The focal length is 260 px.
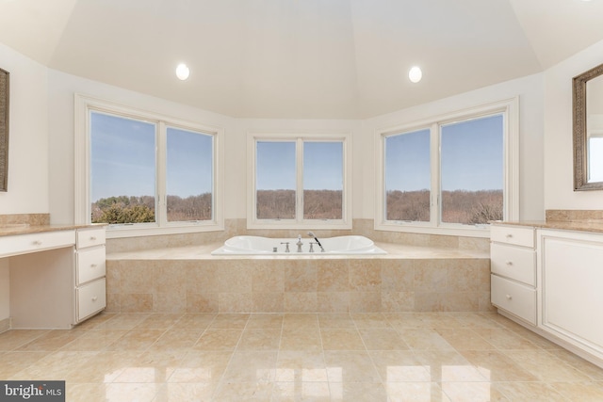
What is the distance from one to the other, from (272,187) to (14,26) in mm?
2816

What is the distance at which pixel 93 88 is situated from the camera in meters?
2.72

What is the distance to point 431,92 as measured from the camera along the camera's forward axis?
124 inches

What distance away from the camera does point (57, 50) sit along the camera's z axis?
2420 mm

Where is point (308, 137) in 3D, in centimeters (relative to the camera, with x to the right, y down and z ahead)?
(10, -91, 379)

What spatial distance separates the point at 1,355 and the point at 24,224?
102cm

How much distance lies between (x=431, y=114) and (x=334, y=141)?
4.20 ft

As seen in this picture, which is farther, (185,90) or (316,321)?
(185,90)

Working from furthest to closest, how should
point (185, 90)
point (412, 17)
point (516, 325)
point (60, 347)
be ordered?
point (185, 90) > point (412, 17) > point (516, 325) > point (60, 347)

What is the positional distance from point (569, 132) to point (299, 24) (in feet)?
9.12

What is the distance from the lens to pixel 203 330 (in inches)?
82.8

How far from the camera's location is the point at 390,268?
247cm

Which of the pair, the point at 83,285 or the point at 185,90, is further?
the point at 185,90

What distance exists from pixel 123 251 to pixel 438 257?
10.6ft

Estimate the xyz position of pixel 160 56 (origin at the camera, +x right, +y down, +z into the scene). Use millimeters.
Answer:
(-1505, -1540, 2822)

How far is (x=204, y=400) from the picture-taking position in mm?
1365

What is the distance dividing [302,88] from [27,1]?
2536 mm

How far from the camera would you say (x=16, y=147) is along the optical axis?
7.37ft

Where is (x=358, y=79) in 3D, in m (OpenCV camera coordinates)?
(0.72, -1.53, 3.33)

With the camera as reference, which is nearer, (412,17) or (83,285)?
(83,285)

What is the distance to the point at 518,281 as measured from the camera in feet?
7.08

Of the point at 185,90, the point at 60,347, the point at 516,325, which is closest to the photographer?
the point at 60,347

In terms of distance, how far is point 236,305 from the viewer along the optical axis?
7.96 ft
